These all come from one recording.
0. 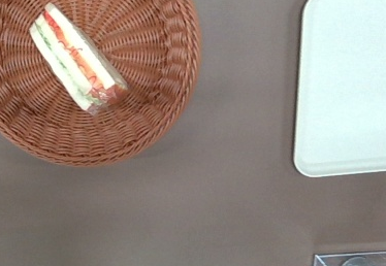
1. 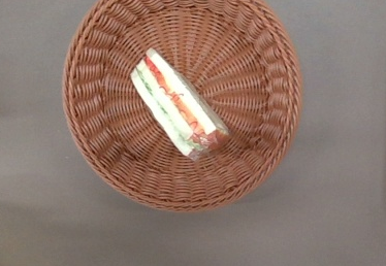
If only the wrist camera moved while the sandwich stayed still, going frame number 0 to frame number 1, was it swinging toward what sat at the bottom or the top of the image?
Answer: the top
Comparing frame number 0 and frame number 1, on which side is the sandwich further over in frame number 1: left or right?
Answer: right
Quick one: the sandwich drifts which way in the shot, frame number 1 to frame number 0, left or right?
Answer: left
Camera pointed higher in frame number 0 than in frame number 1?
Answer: no
